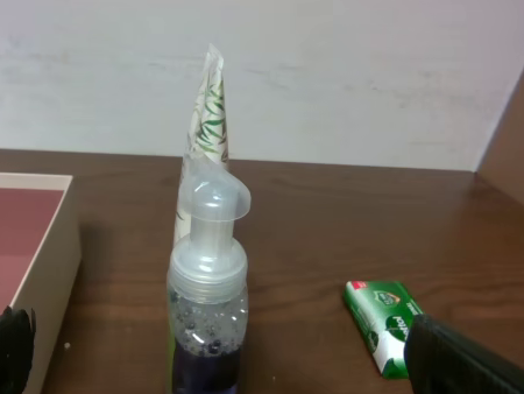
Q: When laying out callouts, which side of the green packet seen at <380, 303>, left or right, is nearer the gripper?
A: Left.
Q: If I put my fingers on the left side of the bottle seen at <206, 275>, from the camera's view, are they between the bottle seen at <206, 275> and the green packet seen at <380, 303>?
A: No.
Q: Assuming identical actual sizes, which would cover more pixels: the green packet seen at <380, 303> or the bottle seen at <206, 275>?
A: The bottle.
